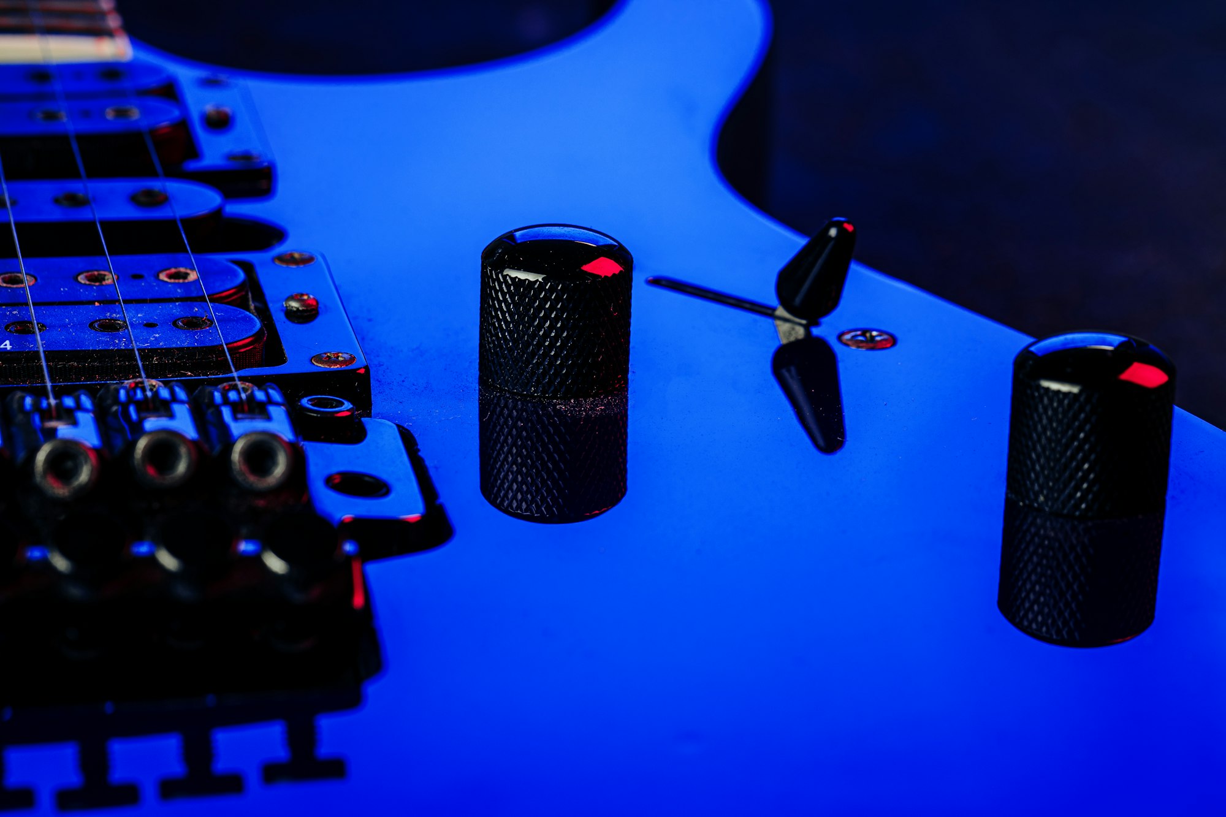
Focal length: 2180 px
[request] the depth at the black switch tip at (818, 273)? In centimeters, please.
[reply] 28.0
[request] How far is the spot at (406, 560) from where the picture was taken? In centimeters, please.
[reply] 22.3
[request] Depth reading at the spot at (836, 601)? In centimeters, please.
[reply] 21.8
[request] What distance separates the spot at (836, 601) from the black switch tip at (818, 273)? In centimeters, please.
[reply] 7.2
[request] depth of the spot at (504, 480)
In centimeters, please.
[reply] 23.8
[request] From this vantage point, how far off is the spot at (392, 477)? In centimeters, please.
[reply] 23.4
